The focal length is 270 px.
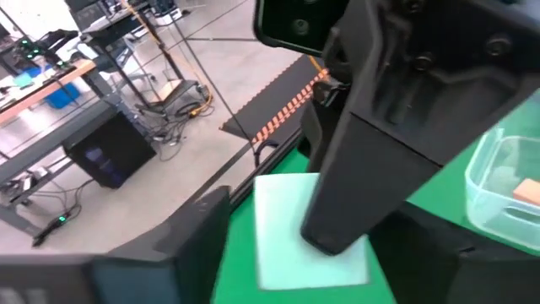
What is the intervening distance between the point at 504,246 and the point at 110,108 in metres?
2.592

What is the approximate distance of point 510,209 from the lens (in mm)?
280

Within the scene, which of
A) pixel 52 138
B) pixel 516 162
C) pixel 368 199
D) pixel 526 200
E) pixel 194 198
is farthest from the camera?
pixel 52 138

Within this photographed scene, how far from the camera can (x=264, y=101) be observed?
7.258 feet

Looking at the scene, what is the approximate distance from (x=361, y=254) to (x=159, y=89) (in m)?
2.909

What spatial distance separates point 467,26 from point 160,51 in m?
3.318

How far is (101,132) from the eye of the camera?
2.102 metres

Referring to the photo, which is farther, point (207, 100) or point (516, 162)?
point (207, 100)

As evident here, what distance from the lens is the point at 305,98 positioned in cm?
203.4

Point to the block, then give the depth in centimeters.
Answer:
(287,241), 7.9 centimeters

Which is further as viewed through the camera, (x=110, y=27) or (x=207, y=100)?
(x=207, y=100)

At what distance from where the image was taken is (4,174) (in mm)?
2015

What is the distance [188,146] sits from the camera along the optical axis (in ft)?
7.433

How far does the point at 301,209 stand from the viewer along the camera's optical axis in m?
0.081

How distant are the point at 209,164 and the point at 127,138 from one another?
79.1cm

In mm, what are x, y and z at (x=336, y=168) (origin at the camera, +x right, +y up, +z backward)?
(14, -3, -61)

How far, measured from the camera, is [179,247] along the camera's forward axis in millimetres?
62

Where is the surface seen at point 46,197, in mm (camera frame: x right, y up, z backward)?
(-2135, -401, -2559)
